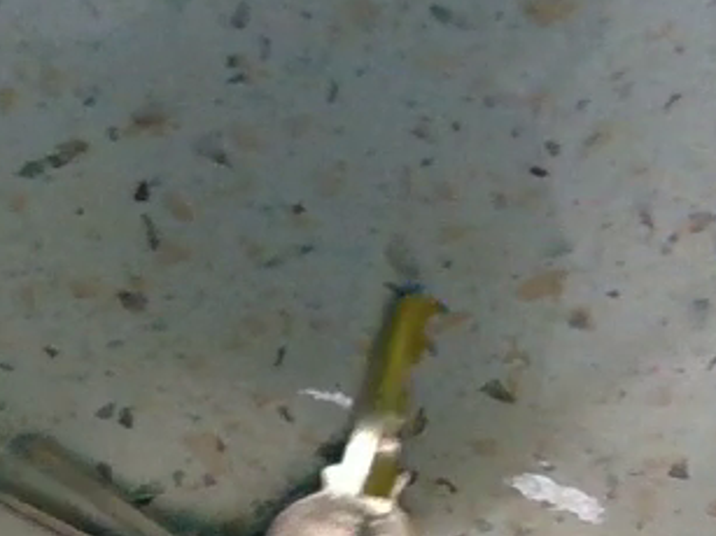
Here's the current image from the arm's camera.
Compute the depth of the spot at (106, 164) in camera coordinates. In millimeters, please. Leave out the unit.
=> 82
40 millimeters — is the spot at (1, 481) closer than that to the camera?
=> No.
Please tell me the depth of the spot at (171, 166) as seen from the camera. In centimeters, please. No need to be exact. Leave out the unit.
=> 8
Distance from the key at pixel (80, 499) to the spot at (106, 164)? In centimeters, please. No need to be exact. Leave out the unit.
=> 4
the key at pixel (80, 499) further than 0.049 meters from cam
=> Yes.
